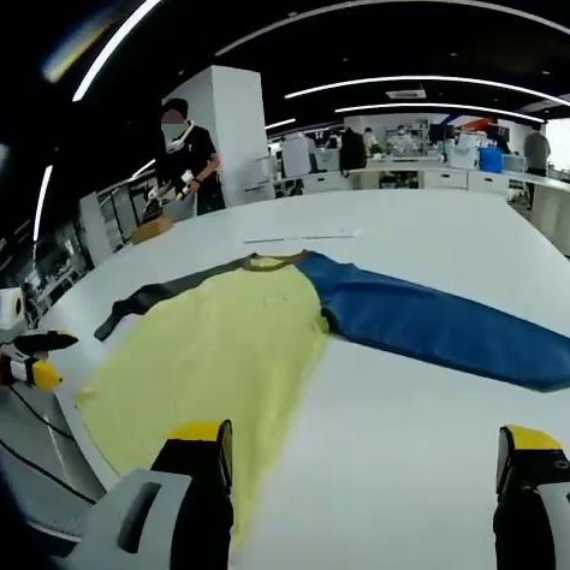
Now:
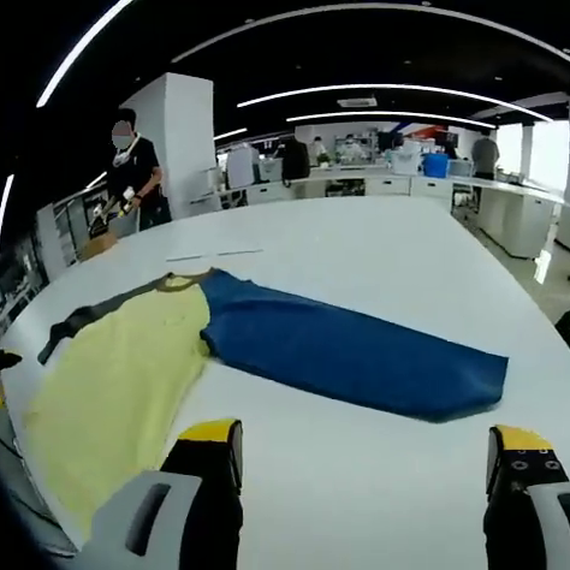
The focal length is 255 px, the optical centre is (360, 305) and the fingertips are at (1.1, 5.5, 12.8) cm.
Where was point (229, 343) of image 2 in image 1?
[351, 321]
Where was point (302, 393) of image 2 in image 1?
[432, 367]
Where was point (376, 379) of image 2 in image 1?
[494, 355]
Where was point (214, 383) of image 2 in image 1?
[337, 359]
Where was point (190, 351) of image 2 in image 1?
[310, 328]
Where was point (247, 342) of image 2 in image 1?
[369, 320]
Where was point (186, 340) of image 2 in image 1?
[297, 318]
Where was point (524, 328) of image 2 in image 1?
out of view
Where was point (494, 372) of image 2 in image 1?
out of view
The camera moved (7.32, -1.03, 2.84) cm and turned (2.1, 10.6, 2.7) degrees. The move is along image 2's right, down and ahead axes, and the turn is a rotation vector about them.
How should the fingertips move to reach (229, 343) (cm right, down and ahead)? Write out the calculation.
Match in image 1: (351, 321)
Lens distortion: too large to triangulate
Depth by eye ~ 23.1 cm
Right of the camera ~ -13.3 cm
Down from the camera ~ 3.8 cm
Offset = (right, down, depth) - fingertips = (-13.3, 3.8, 23.1) - (1.1, 5.5, 12.8) = (-14.4, -1.7, 10.3) cm
Would closing now pinch that exact spot? no
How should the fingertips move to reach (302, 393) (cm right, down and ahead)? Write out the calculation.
Match in image 1: (432, 367)
Lens distortion: too large to triangulate
Depth by eye ~ 19.3 cm
Right of the camera ~ -4.7 cm
Down from the camera ~ 7.1 cm
Offset = (right, down, depth) - fingertips = (-4.7, 7.1, 19.3) - (1.1, 5.5, 12.8) = (-5.8, 1.6, 6.5) cm
Would closing now pinch that exact spot? no
